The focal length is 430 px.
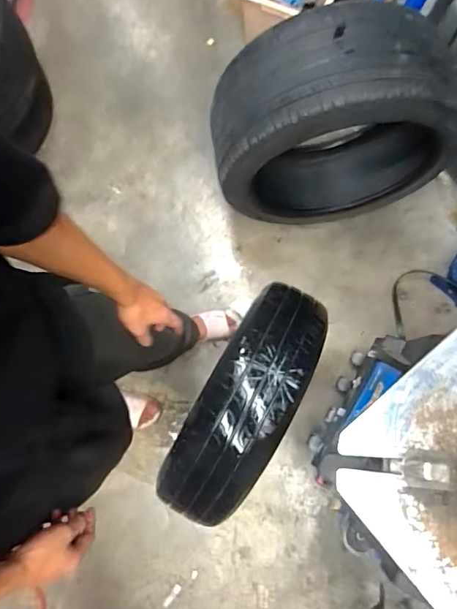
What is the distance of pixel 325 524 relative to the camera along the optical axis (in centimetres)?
132.3

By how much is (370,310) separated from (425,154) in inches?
21.16

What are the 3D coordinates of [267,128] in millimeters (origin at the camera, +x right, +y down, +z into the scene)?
(93, -382, 935)

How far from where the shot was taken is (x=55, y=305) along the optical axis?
61.9cm

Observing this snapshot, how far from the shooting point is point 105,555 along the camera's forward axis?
1367mm

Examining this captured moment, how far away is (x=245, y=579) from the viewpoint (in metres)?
1.33

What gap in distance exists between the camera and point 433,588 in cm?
63.8

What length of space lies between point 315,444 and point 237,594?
0.51 meters

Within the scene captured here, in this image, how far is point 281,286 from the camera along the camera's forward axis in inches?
40.51

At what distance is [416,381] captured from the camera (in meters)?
0.70

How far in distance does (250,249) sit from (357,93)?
72.8cm

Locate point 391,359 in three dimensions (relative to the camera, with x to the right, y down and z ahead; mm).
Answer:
(419, 138, 1061)

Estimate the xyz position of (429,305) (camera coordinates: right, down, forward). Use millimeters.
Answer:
(704, 3, 1441)

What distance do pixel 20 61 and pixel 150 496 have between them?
4.377 ft

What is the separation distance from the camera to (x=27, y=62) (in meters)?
1.29

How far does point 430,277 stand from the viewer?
1446 mm
